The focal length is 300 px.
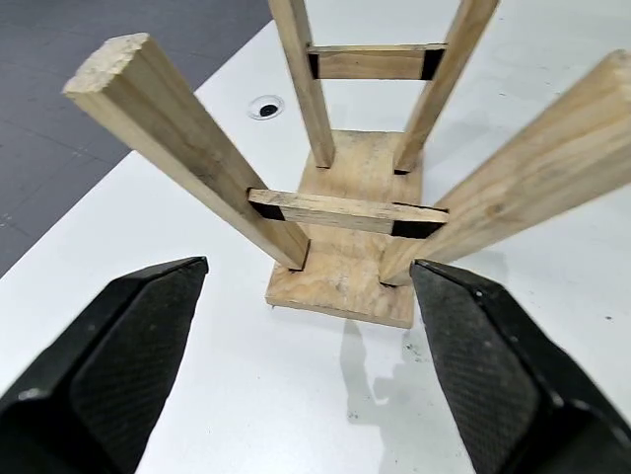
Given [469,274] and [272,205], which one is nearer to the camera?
[469,274]

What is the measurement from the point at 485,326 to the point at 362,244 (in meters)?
0.223

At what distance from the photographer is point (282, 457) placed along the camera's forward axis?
0.243 meters

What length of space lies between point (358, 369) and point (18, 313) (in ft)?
1.255

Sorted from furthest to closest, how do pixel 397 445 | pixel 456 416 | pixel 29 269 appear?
pixel 29 269 > pixel 397 445 > pixel 456 416

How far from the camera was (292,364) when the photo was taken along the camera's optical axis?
0.271 metres

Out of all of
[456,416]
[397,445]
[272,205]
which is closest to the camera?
[456,416]

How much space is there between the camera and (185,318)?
9.0 centimetres

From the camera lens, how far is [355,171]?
1.060ft

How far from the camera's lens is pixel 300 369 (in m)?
0.269

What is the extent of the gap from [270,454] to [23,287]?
35.0 centimetres

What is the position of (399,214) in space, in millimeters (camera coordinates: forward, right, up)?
(142, 40, 18)

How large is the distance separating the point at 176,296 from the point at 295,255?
17.7cm

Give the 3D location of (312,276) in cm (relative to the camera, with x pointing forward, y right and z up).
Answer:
(27.8, -0.5, -2.1)

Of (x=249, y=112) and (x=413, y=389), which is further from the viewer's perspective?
(x=249, y=112)

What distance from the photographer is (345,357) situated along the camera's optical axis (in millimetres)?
268

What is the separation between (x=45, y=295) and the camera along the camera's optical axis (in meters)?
0.342

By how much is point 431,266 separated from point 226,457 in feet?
0.823

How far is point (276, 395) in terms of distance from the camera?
263 millimetres

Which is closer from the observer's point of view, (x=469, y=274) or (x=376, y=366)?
(x=469, y=274)

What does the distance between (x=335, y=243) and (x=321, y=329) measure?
0.083m

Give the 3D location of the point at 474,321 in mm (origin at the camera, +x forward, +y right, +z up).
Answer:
(66, 35, -15)

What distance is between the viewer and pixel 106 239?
375 mm
